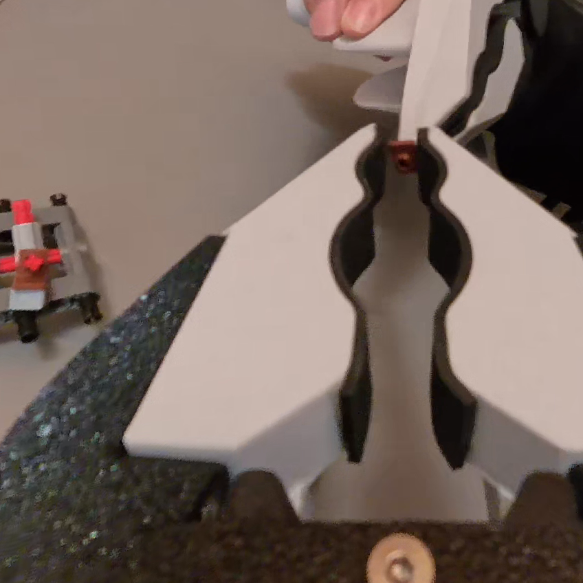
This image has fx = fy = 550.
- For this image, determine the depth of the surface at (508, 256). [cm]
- 8.7 centimeters
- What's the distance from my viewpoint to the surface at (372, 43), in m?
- 0.173 meters
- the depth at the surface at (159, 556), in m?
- 0.060 meters
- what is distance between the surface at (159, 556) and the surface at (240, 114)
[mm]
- 255 millimeters
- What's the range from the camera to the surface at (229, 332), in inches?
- 3.3 inches
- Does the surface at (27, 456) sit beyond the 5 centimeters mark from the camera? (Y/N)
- Y
